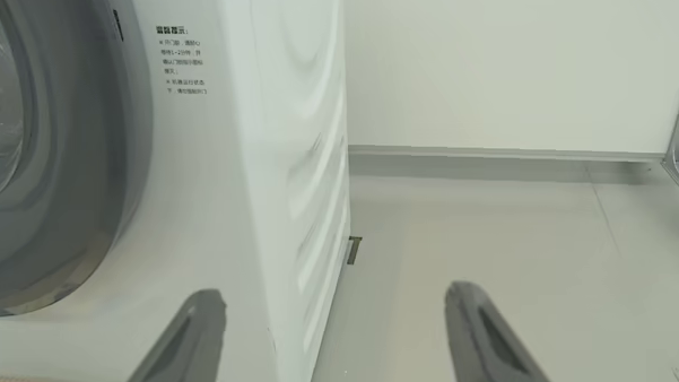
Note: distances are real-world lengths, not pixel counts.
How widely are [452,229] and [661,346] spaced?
371 mm

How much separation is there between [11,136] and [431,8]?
686mm

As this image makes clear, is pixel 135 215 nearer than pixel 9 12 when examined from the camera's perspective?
No

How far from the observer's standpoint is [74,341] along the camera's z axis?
0.565 meters

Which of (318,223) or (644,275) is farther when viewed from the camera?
(644,275)

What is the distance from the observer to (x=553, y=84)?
994 millimetres

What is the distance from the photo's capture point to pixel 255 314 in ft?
1.633

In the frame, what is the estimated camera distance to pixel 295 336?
582 millimetres

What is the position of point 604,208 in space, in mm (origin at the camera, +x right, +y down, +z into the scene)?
(481, 33, 1020)

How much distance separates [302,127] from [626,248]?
2.074 feet

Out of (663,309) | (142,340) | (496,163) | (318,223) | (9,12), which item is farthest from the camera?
(496,163)

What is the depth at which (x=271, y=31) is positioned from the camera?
1.485ft

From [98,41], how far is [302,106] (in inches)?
9.44

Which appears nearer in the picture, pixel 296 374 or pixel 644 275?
pixel 296 374

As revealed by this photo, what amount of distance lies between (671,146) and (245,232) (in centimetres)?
89.0

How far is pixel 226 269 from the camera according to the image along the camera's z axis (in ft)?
1.562

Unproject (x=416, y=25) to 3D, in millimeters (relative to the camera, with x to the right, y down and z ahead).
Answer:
(130, -278, 975)

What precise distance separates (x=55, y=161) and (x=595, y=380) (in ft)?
2.121

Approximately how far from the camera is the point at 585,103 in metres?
1.003

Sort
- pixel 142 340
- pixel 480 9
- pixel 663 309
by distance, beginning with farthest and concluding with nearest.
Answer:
1. pixel 480 9
2. pixel 663 309
3. pixel 142 340

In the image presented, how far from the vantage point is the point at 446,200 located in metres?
1.072

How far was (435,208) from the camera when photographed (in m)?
1.052

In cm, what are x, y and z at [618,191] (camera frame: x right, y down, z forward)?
(52.8, 0.2, 106.7)
